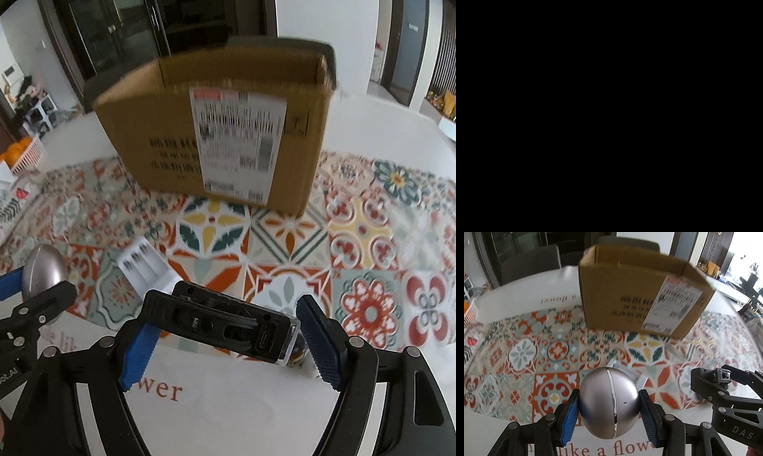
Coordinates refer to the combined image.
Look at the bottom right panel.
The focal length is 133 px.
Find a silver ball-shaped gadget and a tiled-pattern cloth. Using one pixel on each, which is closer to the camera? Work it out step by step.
Silver ball-shaped gadget: pixel (609, 402), depth ≈ 9.6 cm
Tiled-pattern cloth: pixel (525, 352), depth ≈ 26.0 cm
Comparison: 9.6 < 26.0
Answer: silver ball-shaped gadget
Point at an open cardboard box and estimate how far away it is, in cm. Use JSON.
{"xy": [643, 299], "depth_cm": 20.4}
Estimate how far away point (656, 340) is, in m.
0.287
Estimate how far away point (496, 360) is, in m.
0.246
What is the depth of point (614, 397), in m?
0.097
